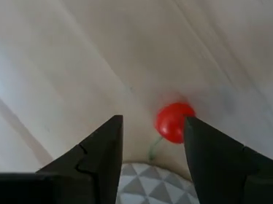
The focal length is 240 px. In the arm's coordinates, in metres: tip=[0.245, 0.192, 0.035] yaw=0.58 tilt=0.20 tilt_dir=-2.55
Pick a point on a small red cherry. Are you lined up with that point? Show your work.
Small red cherry: pixel (174, 121)
Going straight down, the gripper lands at: (165, 95)
Error right in the picture: about 0.007 m
Error up in the picture: about -0.011 m
Picture right, in the arm's axes = (cos(yaw), sin(yaw)) = (cos(0.58), sin(0.58)) = (0.836, 0.548)
Picture up, in the arm's axes = (-sin(yaw), cos(yaw)) = (-0.548, 0.836)
Move = error right * picture right + error up * picture up = 0.007 * (0.836, 0.548) + (-0.011) * (-0.548, 0.836) = (0.012, -0.005) m
Goal = tip + move = (0.245, 0.192) + (0.012, -0.005) = (0.257, 0.187) m
Distance to move = sqrt(0.012^2 + (-0.005)^2) = 0.013 m
Lined up (within 0.02 m)? 0.013 < 0.02, so yes
